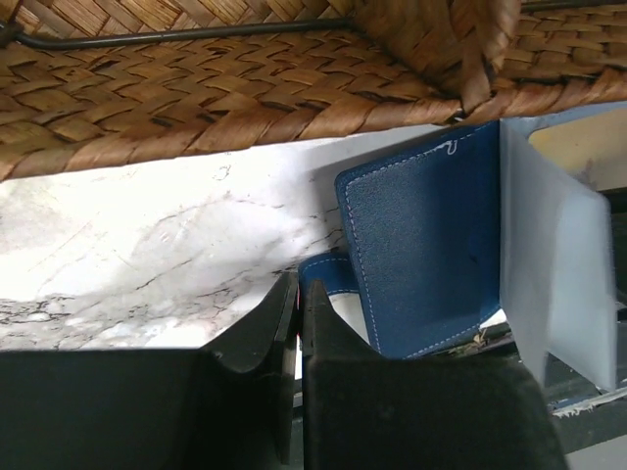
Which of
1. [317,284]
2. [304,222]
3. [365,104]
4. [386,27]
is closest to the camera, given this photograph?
[365,104]

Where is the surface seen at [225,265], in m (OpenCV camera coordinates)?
(-0.037, 0.011, 0.159)

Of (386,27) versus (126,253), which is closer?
(386,27)

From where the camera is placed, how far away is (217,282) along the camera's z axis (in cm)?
16.2

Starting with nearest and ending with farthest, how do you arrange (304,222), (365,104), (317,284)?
(365,104) → (317,284) → (304,222)

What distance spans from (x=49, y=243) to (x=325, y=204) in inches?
4.10

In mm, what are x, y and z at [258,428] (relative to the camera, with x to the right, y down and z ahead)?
(-9, 29, 59)

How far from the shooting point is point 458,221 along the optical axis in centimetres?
16.6

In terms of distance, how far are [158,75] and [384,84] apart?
53 mm

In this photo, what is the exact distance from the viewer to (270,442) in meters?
0.074

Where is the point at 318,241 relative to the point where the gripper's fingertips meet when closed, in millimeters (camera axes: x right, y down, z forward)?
(8, -18, 14)

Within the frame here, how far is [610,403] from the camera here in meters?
0.269

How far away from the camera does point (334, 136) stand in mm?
68

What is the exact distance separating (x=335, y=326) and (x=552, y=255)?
0.292ft

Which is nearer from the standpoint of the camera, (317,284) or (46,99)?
(46,99)

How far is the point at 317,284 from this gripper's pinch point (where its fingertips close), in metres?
0.017

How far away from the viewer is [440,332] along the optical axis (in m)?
0.191

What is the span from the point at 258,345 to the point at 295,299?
0.041 m

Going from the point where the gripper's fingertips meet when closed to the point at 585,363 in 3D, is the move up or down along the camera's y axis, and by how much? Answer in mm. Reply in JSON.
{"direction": "down", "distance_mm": 28}

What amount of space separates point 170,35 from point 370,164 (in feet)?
0.261

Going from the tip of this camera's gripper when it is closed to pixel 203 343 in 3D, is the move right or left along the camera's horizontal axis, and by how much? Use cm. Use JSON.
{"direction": "left", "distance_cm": 4.5}

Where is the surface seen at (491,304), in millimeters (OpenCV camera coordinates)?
(88, 32, 192)

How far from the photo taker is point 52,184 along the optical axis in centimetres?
13.0

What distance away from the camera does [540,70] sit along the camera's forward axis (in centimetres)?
8.1

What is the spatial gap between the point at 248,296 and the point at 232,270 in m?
0.015

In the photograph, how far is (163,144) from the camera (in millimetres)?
61

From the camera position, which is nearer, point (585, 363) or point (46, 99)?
point (46, 99)
